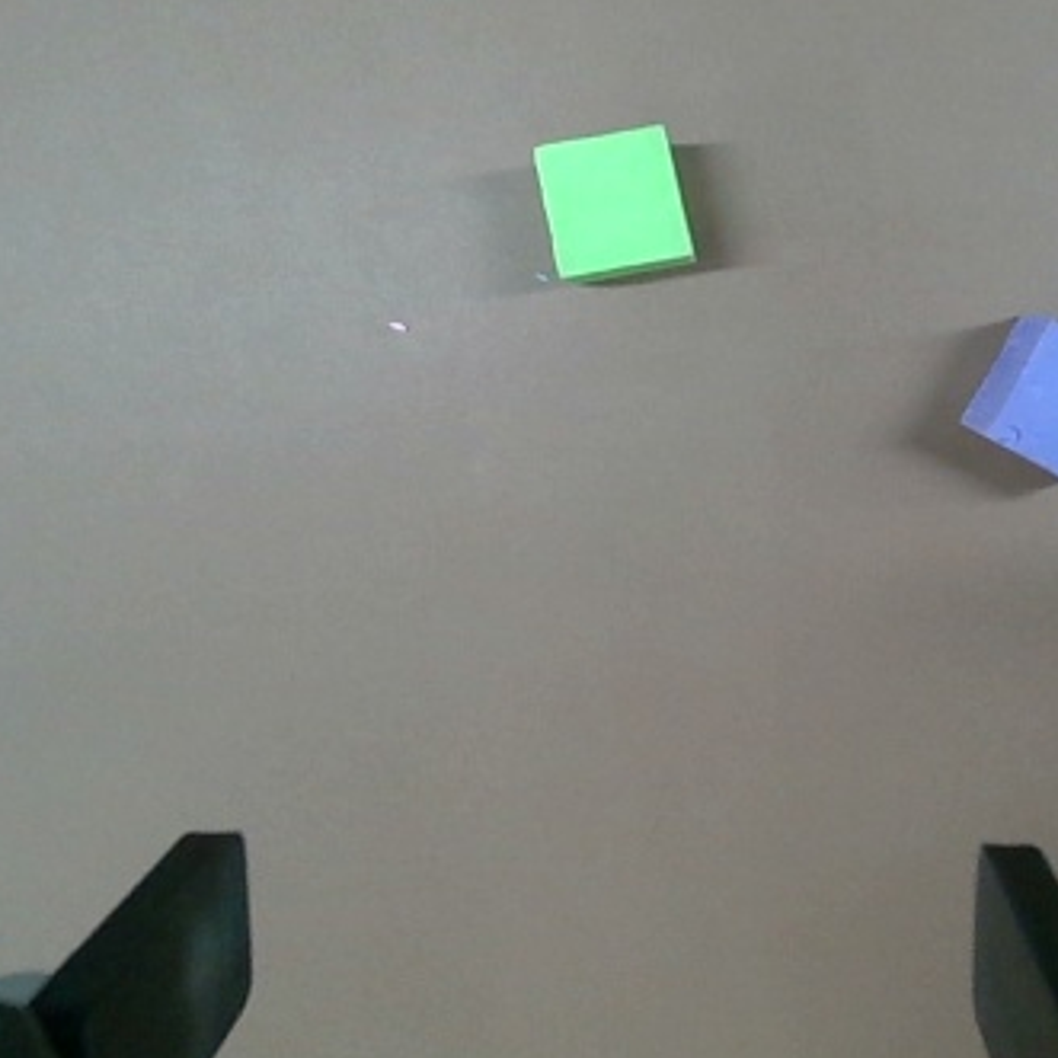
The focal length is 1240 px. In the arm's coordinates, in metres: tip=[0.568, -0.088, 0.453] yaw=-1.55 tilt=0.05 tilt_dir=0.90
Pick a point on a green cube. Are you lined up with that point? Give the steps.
Green cube: at (605, 186)
Spot straight below the gripper: (705, 510)
Error right in the image: about -0.039 m
Error up in the image: about 0.151 m
Image right, in the arm's axes = (cos(yaw), sin(yaw)) = (cos(-1.55), sin(-1.55)) = (0.021, -1.000)
Image up, in the arm's axes = (-sin(yaw), cos(yaw)) = (1.000, 0.021)
Move = error right * image right + error up * image up = -0.039 * (0.021, -1.000) + 0.151 * (1.000, 0.021) = (0.150, 0.042) m
New position = tip + move = (0.568, -0.088) + (0.150, 0.042) = (0.718, -0.046) m
Distance to move = sqrt(0.150^2 + 0.042^2) = 0.156 m
Lined up (within 0.02 m)? 0.156 >= 0.02, so no
